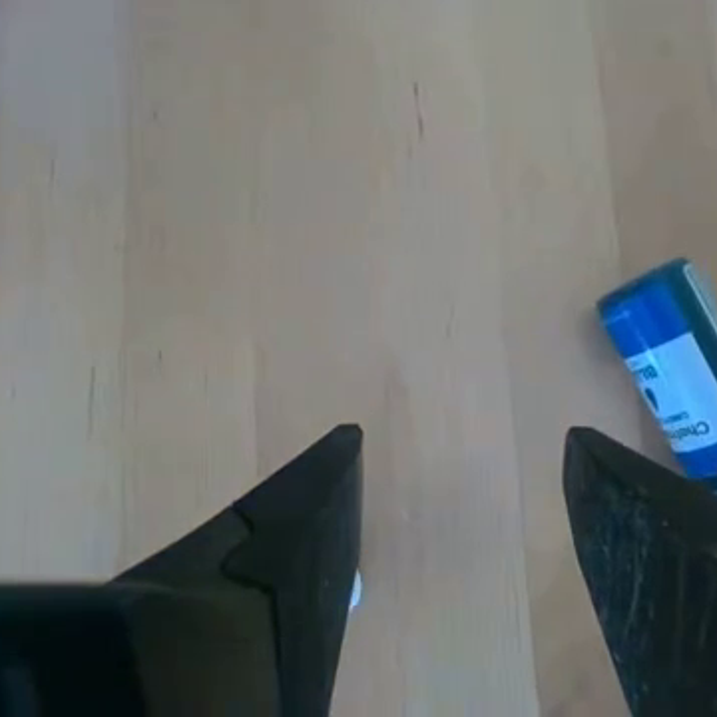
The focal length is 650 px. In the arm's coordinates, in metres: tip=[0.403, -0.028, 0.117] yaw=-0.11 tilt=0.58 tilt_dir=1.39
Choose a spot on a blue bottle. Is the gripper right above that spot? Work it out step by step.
Blue bottle: pixel (696, 399)
Where the gripper would land: (410, 489)
Offset right in the image: about 0.091 m
Offset up in the image: about 0.028 m
Image right, in the arm's axes = (cos(yaw), sin(yaw)) = (cos(-0.11), sin(-0.11)) = (0.994, -0.110)
Image up, in the arm's axes = (-sin(yaw), cos(yaw)) = (0.110, 0.994)
Move = offset right * image right + offset up * image up = 0.091 * (0.994, -0.110) + 0.028 * (0.110, 0.994) = (0.094, 0.018) m
New position = tip + move = (0.403, -0.028) + (0.094, 0.018) = (0.497, -0.010) m
Length of the move = sqrt(0.094^2 + 0.018^2) = 0.096 m
Lined up (within 0.02 m)? 0.096 >= 0.02, so no
